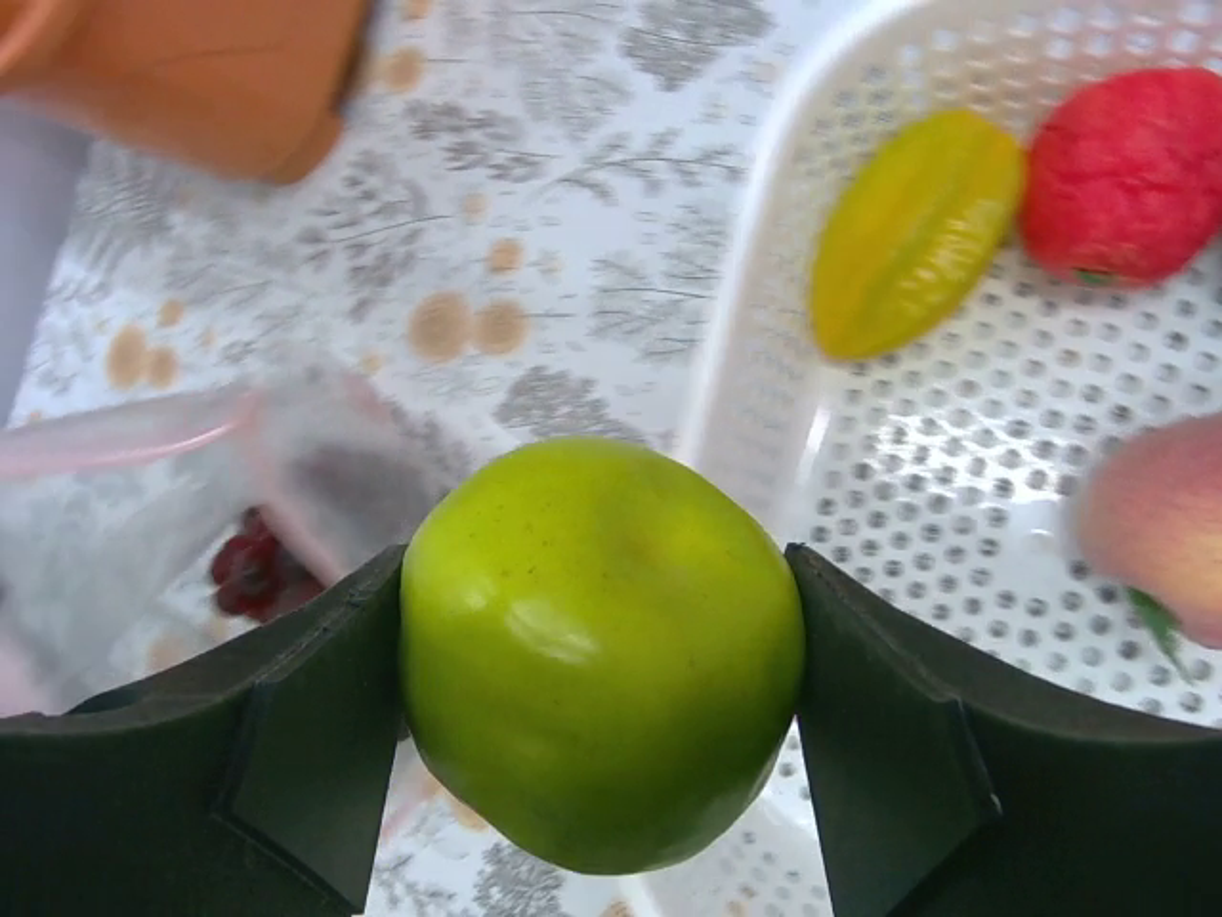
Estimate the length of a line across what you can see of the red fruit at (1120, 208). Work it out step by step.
Real size ≈ 6.4 cm
Edges: (1120, 75), (1120, 285)
Size in the image = 285 - 75 = 210 px
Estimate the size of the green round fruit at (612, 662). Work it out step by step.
Real size ≈ 6.8 cm
Edges: (430, 517), (763, 783)
Size in the image = √((763 - 430)² + (783 - 517)²) = 426 px
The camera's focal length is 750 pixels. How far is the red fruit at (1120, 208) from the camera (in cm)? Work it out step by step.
Depth = focal length · real size / size in the image = 750 · 6.4 / 210 = 22.9 cm
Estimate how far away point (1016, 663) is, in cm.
28.5
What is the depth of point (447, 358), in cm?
41.2
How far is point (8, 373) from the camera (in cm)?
59.4
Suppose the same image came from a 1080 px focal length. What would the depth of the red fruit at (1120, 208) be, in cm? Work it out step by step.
Depth = focal length · real size / size in the image = 1080 · 6.4 / 210 = 32.9 cm
